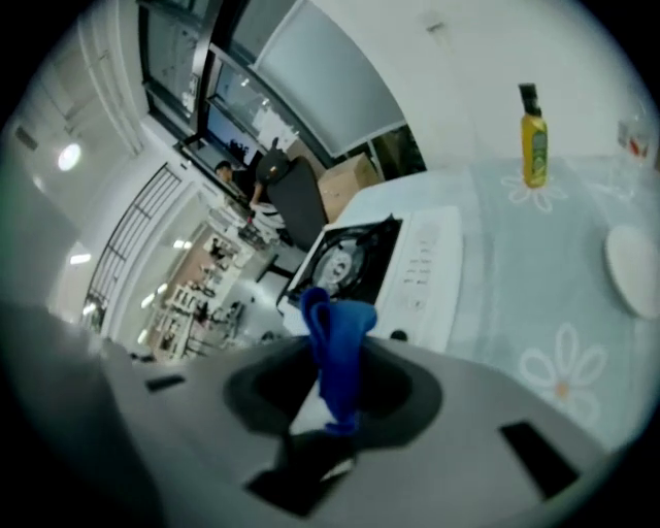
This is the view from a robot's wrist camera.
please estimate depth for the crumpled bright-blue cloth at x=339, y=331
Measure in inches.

3.6 inches

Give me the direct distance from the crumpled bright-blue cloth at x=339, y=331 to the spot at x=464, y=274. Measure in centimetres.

23.9 centimetres

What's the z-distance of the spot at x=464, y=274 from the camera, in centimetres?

20.8 centimetres

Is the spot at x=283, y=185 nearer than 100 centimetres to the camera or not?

yes

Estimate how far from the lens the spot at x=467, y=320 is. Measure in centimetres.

17.2 centimetres

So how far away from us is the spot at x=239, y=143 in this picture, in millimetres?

1684 millimetres

